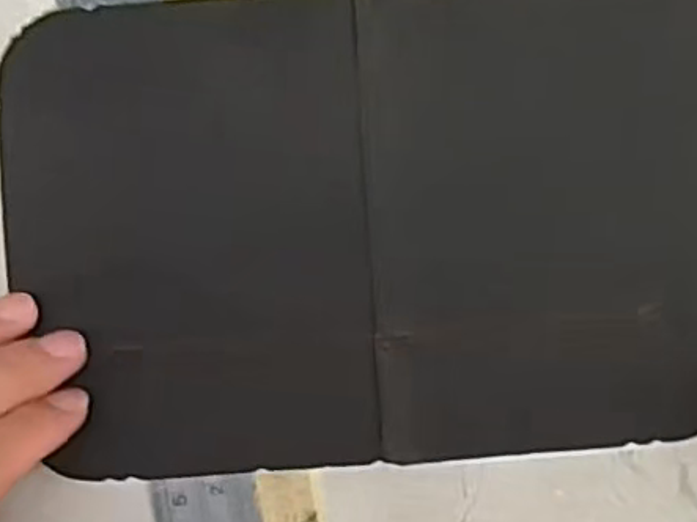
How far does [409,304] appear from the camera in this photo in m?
0.250

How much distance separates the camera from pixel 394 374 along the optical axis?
0.249 m

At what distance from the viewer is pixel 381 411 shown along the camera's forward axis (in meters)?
0.249

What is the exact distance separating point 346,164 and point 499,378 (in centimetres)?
7.2

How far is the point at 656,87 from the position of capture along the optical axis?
251 millimetres

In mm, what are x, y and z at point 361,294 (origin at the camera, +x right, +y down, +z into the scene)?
(3, 10, 249)

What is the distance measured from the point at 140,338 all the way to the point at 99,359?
0.042ft

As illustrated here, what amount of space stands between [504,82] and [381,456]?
0.351 ft

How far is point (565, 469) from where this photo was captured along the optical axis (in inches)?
10.03

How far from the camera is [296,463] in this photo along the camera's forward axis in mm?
250

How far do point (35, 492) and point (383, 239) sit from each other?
12.0 centimetres

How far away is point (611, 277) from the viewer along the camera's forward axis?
25.3 cm

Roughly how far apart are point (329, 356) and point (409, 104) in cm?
7.2

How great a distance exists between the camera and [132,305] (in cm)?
25.1

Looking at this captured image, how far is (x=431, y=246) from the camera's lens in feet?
0.821

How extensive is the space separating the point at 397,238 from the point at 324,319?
0.098ft

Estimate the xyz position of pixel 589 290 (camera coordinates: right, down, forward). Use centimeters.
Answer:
(6.6, 0.8, 25.3)

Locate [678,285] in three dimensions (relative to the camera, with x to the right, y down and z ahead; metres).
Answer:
(0.090, 0.007, 0.253)
